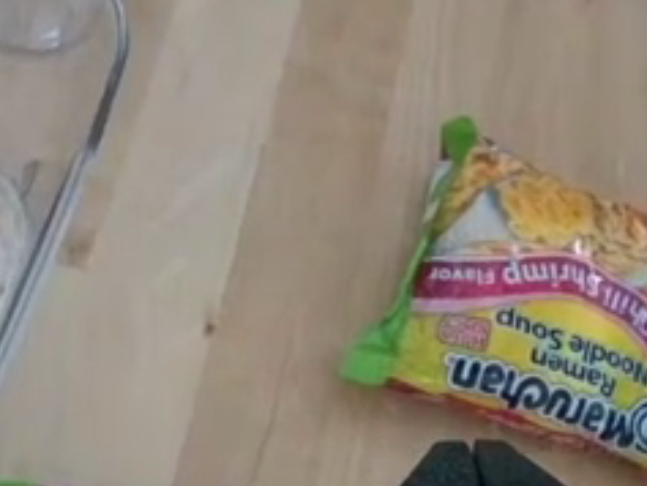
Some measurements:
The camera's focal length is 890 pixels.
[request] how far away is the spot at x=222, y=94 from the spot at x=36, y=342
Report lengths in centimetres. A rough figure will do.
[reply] 12 centimetres
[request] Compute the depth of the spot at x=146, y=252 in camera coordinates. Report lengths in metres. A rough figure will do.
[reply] 0.31 metres
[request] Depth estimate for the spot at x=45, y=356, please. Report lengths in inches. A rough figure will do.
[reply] 11 inches
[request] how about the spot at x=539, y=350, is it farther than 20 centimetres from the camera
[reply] Yes
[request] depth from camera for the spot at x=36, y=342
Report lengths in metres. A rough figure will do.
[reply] 0.29 metres
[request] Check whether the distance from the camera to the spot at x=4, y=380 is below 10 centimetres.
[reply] No
